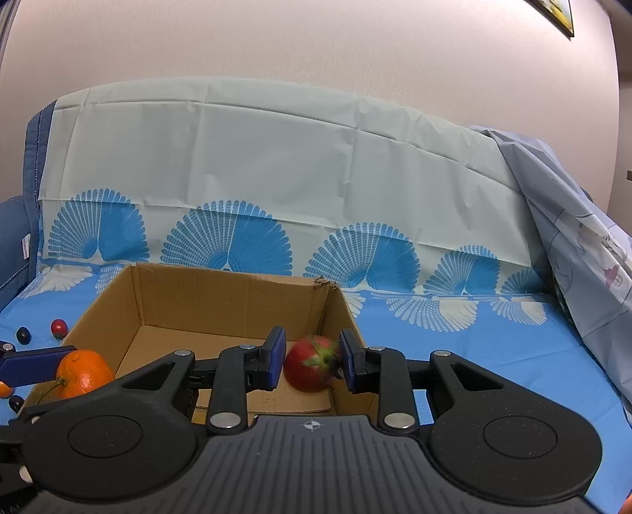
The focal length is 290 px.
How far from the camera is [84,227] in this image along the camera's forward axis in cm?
49.5

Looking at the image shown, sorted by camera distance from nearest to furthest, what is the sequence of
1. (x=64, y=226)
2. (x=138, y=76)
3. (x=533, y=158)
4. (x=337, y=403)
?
(x=337, y=403)
(x=64, y=226)
(x=138, y=76)
(x=533, y=158)

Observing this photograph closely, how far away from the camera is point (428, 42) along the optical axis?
0.640 meters

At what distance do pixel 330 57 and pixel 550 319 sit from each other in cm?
94.4

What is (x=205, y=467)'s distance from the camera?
0.129 feet

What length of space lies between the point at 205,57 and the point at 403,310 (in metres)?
0.780

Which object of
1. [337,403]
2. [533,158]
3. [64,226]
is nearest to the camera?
[337,403]

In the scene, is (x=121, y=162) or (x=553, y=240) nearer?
(x=121, y=162)

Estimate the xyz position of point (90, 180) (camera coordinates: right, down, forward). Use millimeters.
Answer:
(-477, -183, 478)

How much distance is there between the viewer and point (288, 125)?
0.554 m

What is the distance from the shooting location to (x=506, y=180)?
0.683 metres

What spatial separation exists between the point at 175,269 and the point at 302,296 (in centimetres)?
17.4

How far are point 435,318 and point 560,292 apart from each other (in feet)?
1.684

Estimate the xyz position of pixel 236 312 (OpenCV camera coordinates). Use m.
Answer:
(-0.106, 0.065, 0.395)

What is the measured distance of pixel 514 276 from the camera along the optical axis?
29.29 inches

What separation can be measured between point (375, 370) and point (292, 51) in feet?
2.571

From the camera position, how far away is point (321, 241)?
0.619m

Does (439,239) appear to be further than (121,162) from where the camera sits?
Yes

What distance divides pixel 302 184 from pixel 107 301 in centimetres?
42.9

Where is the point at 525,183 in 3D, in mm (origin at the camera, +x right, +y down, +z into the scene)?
(618, -239, 670)

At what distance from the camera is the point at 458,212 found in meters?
0.665

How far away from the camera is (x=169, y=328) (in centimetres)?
39.6

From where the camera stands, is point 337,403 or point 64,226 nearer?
point 337,403
